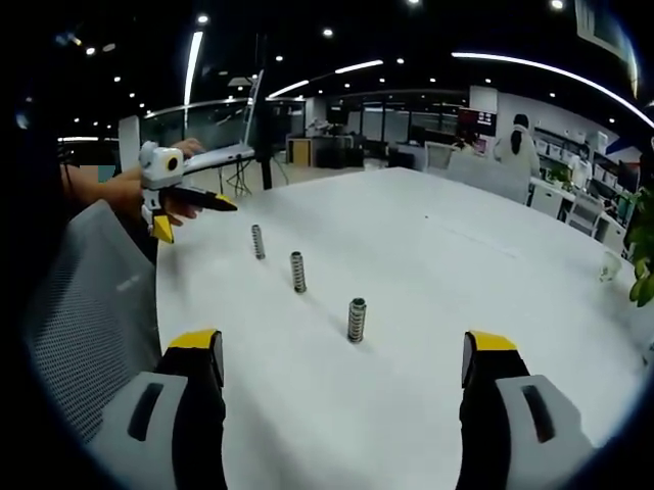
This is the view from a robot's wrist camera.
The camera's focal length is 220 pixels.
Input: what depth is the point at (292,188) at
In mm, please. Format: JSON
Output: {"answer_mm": 749}
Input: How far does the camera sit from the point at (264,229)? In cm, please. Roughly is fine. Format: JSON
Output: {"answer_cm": 45}
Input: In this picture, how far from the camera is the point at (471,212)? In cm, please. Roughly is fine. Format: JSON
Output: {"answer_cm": 58}
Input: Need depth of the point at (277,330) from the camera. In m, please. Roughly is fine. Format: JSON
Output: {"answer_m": 0.22}
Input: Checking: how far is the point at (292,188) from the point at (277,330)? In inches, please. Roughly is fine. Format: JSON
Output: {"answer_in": 24}
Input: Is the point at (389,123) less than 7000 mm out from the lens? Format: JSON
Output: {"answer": true}
